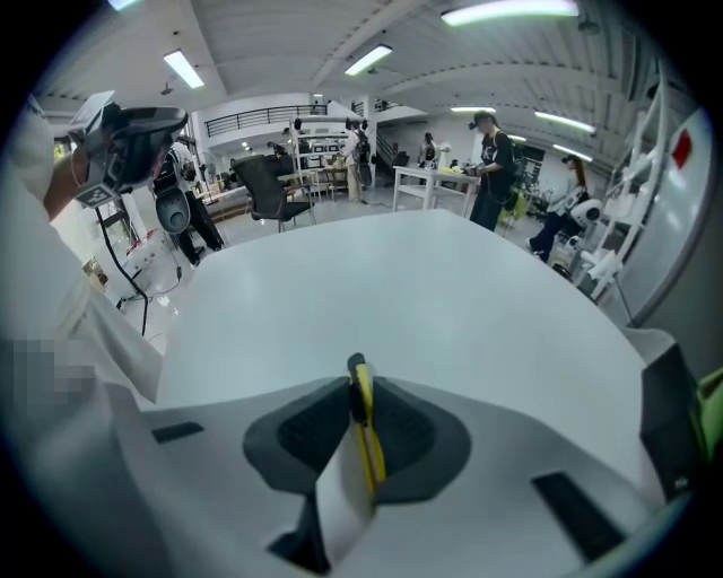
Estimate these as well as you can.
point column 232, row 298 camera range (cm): 19
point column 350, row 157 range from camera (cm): 257
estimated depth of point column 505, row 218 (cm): 276
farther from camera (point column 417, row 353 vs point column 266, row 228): point column 266, row 228
